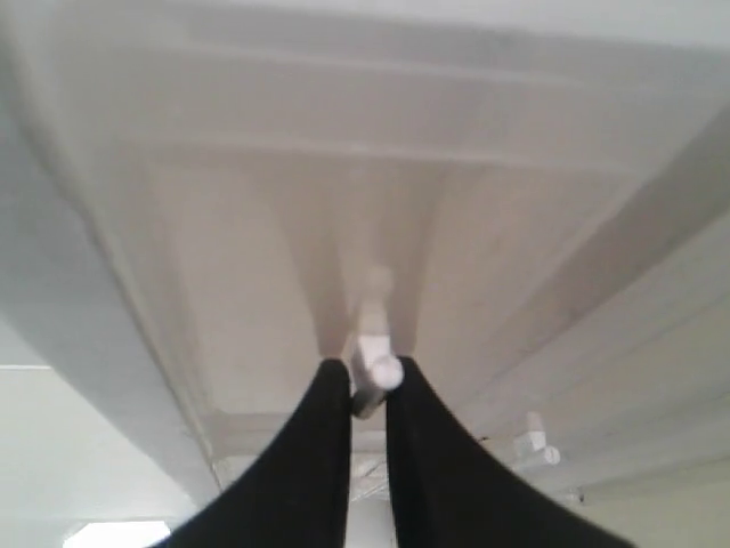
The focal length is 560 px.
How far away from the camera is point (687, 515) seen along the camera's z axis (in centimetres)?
27.3
